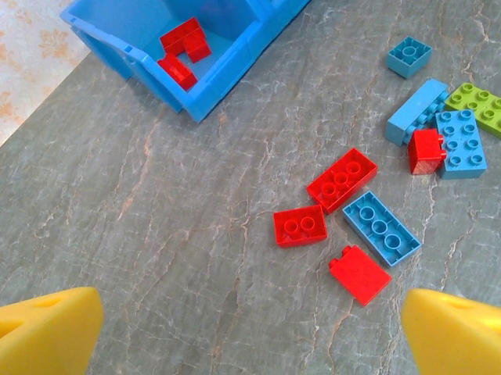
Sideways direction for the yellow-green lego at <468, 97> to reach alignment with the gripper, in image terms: left.
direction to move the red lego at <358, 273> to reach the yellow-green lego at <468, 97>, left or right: right
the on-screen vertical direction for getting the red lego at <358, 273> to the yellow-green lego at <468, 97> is up
